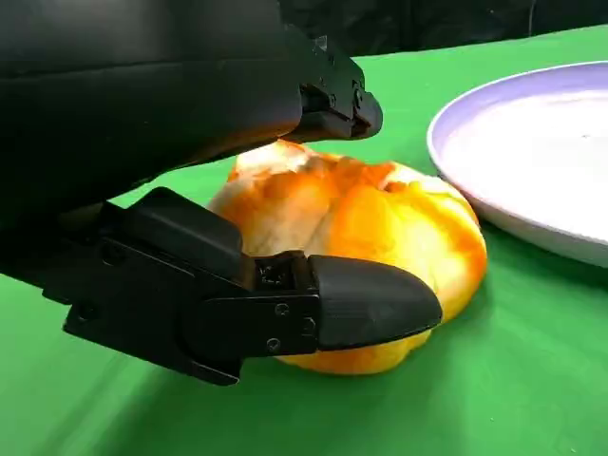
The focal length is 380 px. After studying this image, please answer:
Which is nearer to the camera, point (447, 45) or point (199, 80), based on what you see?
point (199, 80)

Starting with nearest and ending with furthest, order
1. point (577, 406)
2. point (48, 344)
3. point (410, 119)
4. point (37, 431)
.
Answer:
point (577, 406) → point (37, 431) → point (48, 344) → point (410, 119)

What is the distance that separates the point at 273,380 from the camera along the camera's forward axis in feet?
0.418

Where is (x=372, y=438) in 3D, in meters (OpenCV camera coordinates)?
(0.018, 0.060, 0.106)

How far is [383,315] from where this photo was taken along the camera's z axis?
3.66 inches

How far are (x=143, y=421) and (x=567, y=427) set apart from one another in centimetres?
12.7

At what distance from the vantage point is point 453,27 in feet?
2.532

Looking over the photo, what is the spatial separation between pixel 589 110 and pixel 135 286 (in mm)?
278

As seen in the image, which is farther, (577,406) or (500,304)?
(500,304)

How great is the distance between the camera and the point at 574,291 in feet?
0.435

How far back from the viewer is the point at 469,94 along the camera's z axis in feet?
0.791

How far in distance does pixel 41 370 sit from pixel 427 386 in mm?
149

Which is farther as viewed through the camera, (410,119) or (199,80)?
(410,119)

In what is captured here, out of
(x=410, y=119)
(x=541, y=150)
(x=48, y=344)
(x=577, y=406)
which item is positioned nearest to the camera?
(x=577, y=406)

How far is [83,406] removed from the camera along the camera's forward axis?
132 millimetres

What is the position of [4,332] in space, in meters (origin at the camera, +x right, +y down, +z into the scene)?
(-0.143, 0.049, 0.173)

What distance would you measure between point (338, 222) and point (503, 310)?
68mm

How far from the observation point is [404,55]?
47.5cm

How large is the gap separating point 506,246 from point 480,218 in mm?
21

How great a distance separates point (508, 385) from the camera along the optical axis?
0.362ft

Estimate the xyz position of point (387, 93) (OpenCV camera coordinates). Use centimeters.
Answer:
(7.5, -13.2, 36.0)

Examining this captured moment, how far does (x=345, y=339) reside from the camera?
0.090 m

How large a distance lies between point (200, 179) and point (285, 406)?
19.9cm
